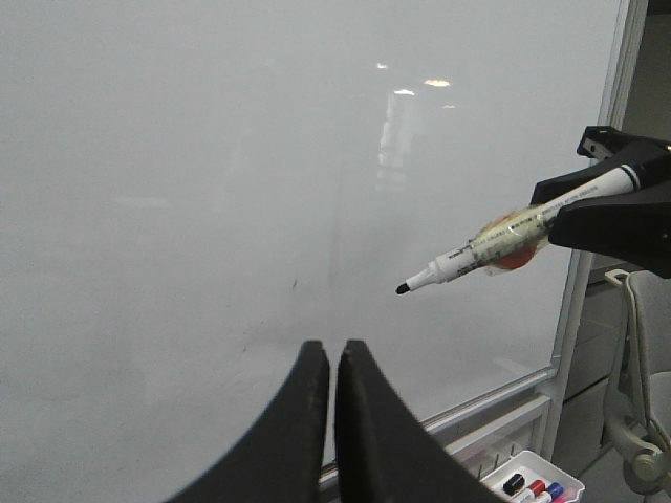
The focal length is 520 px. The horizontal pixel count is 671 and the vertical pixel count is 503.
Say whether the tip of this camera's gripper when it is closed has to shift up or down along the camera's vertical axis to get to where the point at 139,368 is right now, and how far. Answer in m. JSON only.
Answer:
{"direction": "down", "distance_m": 0.044}

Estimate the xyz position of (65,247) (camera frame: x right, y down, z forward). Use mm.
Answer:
(-131, 8, 253)

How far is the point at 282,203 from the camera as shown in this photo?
33.9 centimetres

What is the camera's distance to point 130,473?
30.3 cm

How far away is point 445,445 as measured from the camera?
57.4 cm

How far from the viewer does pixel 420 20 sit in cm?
39.3

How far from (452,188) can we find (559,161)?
0.208 m

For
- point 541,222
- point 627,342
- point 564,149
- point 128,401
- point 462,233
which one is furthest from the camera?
point 627,342

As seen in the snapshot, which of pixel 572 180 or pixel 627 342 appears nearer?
pixel 572 180

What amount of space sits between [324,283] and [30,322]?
0.625 feet

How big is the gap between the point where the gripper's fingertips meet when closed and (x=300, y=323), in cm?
25.9

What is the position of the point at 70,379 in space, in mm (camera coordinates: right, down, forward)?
(-136, 77, 267)

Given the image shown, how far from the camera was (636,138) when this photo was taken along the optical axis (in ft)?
1.032

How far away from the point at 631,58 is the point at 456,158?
0.345m

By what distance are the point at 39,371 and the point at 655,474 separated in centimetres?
119.3

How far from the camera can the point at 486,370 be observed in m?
0.595

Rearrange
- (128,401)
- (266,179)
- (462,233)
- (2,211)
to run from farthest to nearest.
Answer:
(462,233)
(266,179)
(128,401)
(2,211)

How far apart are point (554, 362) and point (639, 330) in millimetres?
501

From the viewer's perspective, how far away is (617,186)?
26.0 cm

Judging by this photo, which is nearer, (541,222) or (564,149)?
(541,222)

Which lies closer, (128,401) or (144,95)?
(144,95)

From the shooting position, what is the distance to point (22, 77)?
0.746 ft

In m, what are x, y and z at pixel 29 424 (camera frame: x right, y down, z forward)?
(-0.152, 0.096, 0.258)

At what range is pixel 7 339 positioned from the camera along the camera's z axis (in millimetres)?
244

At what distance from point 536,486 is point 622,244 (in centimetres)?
54.5

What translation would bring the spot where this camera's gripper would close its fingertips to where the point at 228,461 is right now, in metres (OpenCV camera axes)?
(-0.014, -0.002, -0.047)

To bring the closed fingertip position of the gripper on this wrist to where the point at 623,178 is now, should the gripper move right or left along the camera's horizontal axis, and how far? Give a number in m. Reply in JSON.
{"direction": "right", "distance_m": 0.144}
